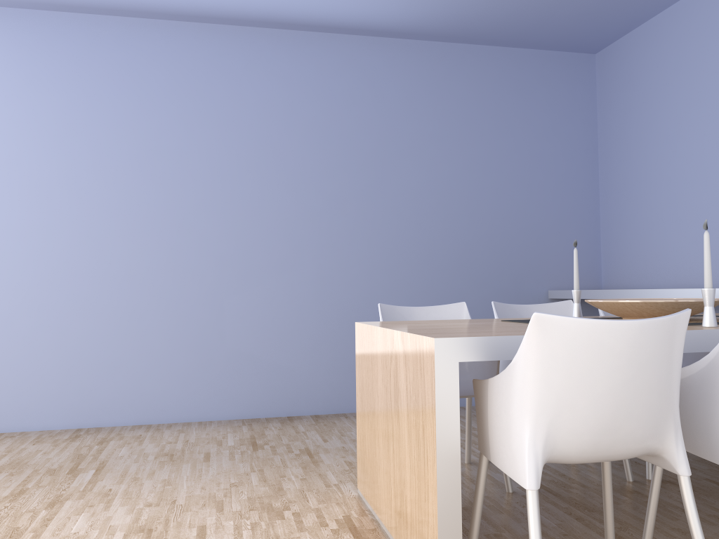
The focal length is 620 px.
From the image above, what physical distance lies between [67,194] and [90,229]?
27 cm

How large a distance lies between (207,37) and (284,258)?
5.23 ft

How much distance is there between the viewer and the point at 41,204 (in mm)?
3979

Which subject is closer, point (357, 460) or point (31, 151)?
point (357, 460)

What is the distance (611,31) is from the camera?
4.48 meters

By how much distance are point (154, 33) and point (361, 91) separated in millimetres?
1455

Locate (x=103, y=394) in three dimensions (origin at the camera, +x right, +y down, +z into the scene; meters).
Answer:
(-1.65, 0.80, 4.01)

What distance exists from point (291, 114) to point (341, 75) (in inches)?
18.4

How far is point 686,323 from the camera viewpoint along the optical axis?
1.57 metres

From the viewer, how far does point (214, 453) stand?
3301 mm

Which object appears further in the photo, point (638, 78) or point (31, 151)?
point (638, 78)

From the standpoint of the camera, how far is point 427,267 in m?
4.53

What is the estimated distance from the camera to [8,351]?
3.90 metres

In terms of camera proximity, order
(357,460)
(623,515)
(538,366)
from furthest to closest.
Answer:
(357,460) → (623,515) → (538,366)

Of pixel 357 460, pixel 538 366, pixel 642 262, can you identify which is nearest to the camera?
pixel 538 366

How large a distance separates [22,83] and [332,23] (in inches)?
80.8

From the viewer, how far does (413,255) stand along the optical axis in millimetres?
4513

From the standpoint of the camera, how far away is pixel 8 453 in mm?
3361

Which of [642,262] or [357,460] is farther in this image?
[642,262]

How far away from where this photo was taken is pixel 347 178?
14.5 feet

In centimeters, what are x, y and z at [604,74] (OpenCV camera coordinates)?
(189, -151, 479)

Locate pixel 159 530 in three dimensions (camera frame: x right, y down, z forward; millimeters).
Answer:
(-718, 937, 2237)

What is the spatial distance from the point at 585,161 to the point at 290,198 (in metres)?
2.33
